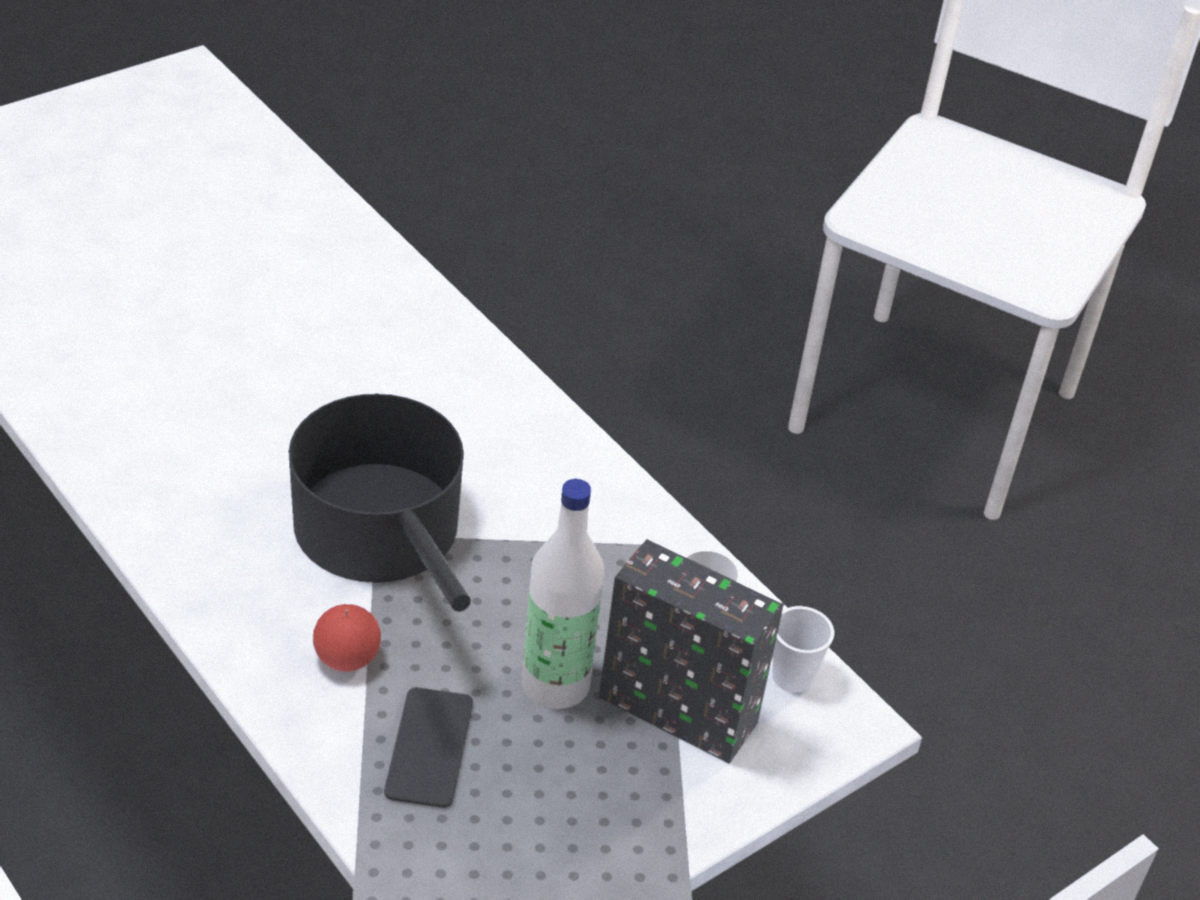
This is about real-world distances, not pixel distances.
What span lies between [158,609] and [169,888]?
27.94 inches

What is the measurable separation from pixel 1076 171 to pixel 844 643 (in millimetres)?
923

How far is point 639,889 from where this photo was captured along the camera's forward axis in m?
2.025

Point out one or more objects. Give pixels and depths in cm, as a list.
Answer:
- bottle (563,606): 207.1 cm
- pot (378,475): 241.7 cm

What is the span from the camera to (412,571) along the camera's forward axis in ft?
7.551

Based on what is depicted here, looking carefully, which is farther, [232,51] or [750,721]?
[232,51]

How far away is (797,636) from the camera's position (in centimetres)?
223.9

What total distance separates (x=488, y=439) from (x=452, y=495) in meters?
0.223

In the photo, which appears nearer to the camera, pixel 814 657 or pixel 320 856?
pixel 814 657

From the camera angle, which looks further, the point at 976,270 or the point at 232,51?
the point at 232,51

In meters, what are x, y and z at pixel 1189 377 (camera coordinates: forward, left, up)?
(3.792, -1.116, 0.137)

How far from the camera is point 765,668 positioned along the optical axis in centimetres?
210.9

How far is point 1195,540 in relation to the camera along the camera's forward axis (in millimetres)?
3472

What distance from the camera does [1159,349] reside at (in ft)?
12.616

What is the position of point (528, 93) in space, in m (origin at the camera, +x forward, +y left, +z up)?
(4.295, 0.153, 0.765)

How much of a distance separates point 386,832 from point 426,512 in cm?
37.7

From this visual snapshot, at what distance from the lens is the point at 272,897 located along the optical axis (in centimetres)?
279.6

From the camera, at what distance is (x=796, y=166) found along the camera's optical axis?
4184 mm
